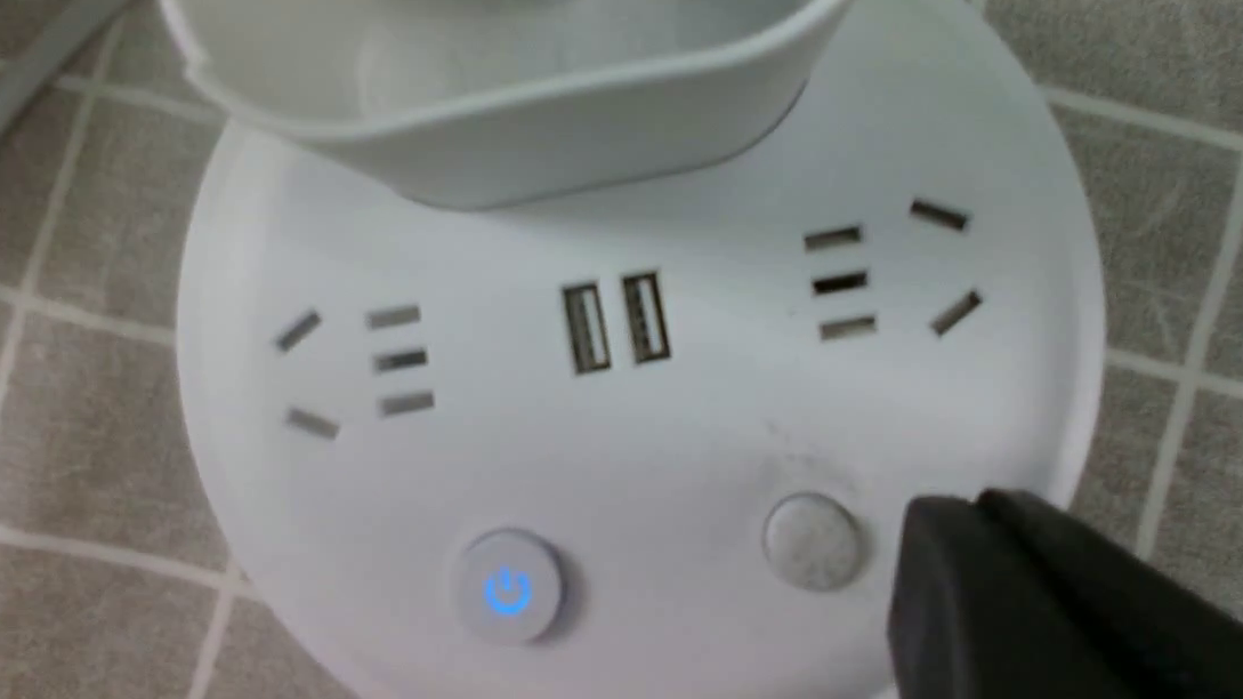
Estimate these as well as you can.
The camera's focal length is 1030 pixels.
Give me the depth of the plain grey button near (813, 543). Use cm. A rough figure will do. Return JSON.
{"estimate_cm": 14}
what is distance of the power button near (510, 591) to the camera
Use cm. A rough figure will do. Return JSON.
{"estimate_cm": 14}
